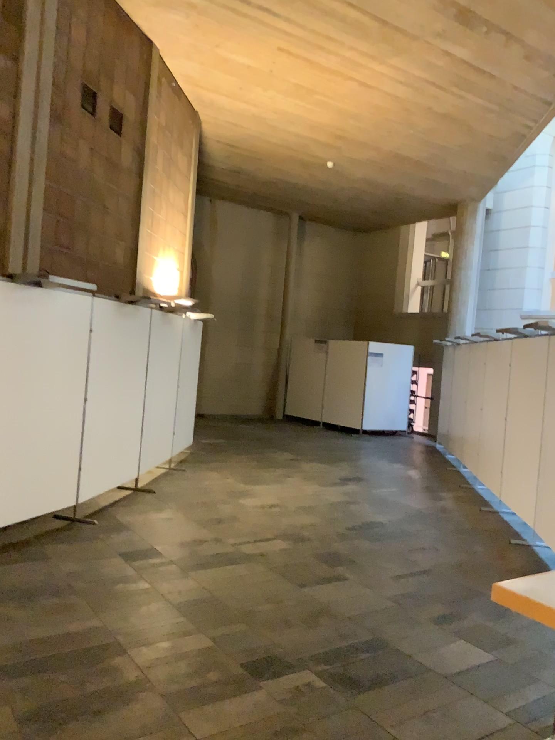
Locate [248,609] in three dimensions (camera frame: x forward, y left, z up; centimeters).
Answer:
(365, 17, -147)

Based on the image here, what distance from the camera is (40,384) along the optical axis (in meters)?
4.77

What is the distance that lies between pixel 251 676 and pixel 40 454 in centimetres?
264

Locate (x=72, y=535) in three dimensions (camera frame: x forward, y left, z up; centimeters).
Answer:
(466, 155, -131)

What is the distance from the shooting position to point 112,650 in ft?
10.1

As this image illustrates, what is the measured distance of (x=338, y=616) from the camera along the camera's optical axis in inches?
145

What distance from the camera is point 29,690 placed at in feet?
8.82

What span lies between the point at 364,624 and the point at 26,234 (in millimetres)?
3781

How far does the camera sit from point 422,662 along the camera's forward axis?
3.22 m

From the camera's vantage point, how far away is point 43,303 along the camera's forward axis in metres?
4.80

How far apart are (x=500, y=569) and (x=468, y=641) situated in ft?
4.38

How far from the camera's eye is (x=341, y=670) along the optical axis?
308 cm

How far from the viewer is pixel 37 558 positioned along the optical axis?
4168 mm

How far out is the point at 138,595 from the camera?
12.2 feet

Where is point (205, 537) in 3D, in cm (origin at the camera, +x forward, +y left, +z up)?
(485, 56, -139)
